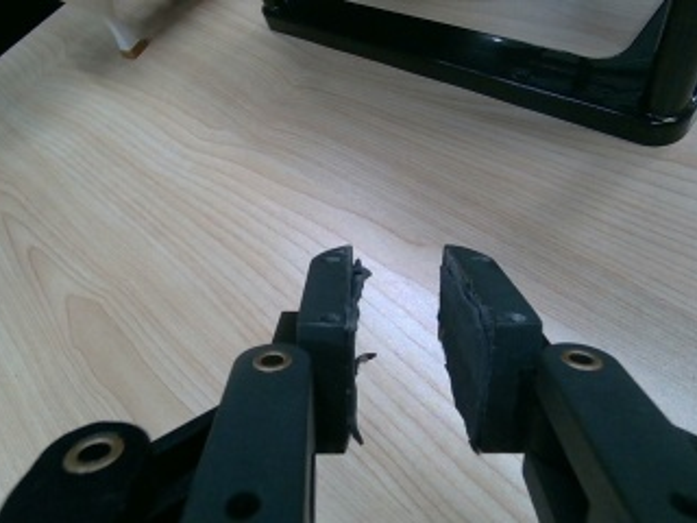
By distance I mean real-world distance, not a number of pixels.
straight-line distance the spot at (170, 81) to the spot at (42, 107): 4.8 inches
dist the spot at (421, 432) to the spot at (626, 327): 3.2 inches
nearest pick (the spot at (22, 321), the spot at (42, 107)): The spot at (22, 321)
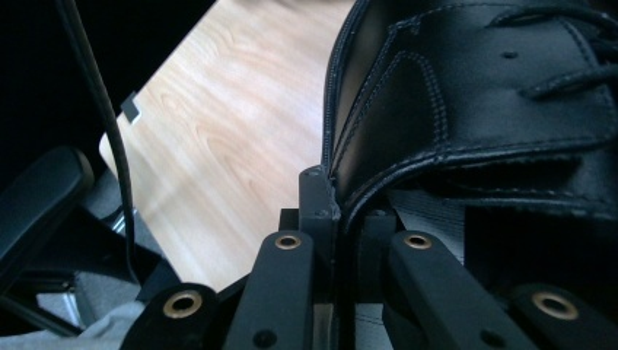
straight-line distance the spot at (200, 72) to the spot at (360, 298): 16.6 inches
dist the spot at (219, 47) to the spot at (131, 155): 7.5 inches
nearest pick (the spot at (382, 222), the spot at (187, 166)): The spot at (382, 222)
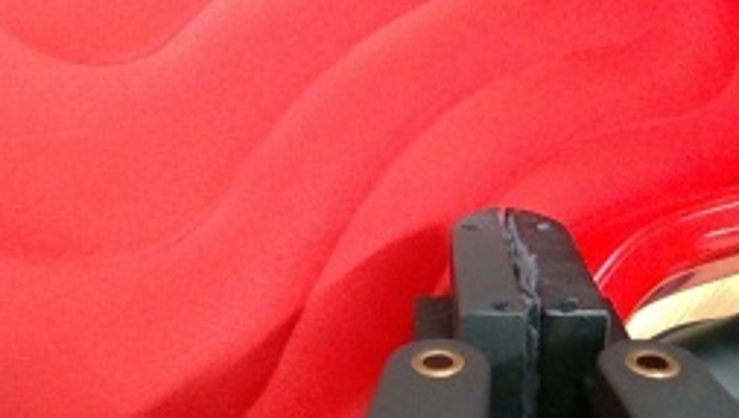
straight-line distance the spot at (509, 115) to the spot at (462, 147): 0.6 inches
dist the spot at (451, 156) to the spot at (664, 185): 2.3 inches
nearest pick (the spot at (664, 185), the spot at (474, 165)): The spot at (474, 165)
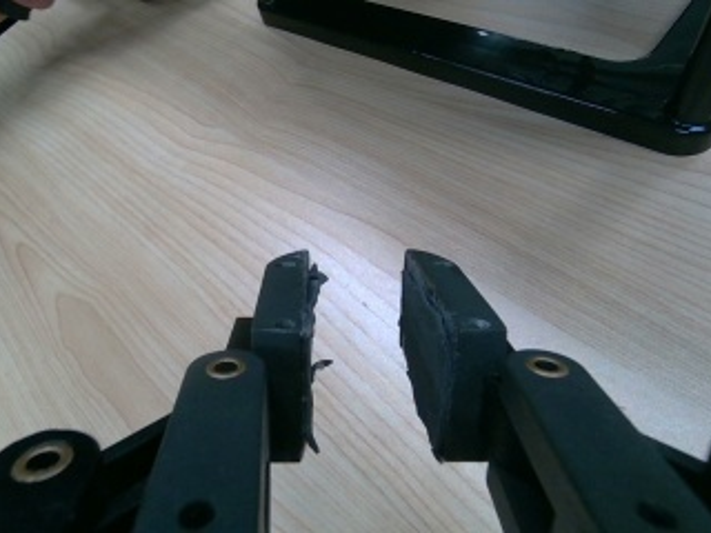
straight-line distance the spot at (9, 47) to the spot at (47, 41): 1.8 inches
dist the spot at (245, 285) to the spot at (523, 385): 6.7 inches
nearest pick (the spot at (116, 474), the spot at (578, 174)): The spot at (116, 474)
